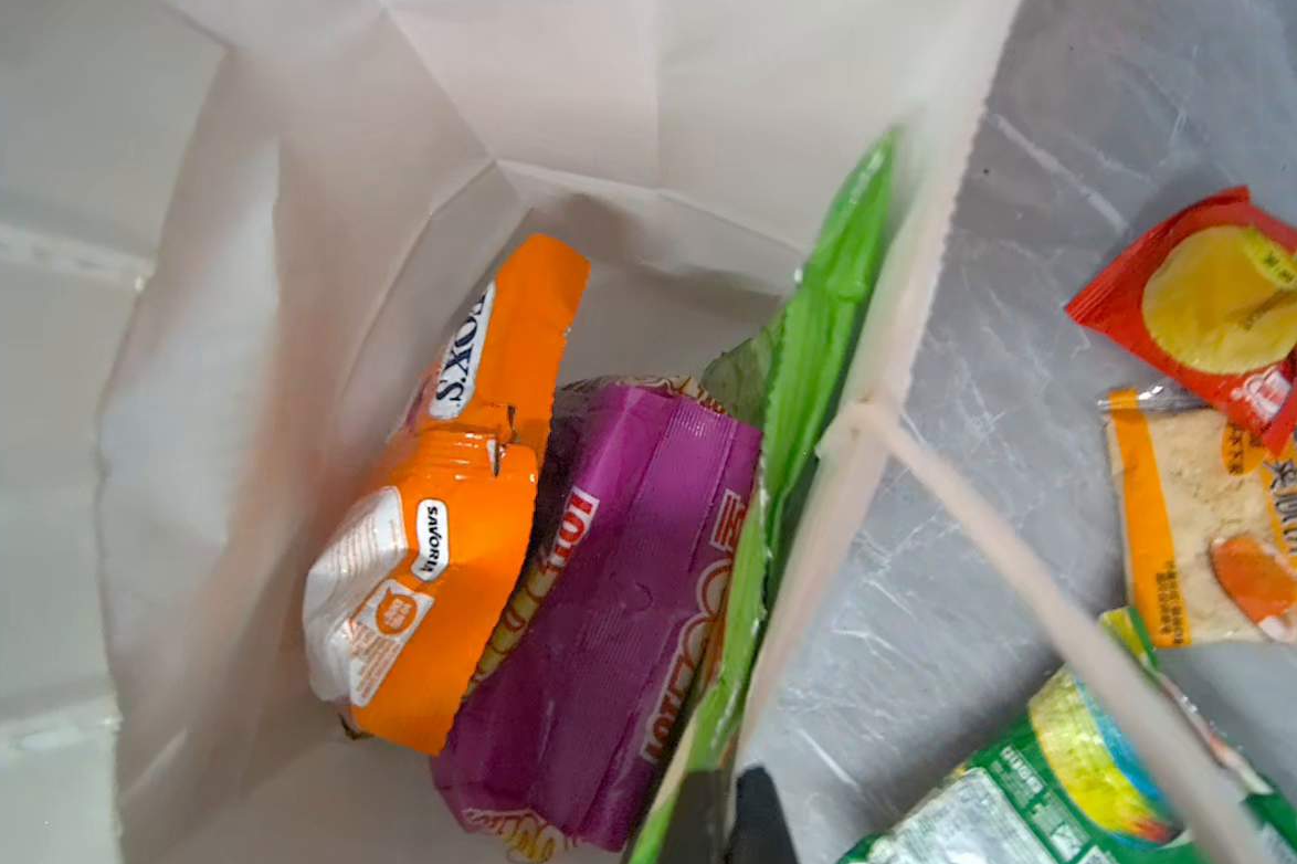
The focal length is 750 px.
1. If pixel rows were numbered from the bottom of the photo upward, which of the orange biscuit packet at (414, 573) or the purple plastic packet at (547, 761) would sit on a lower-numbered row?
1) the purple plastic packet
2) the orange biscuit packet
1
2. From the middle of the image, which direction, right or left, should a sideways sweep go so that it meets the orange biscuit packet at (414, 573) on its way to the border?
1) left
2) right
1
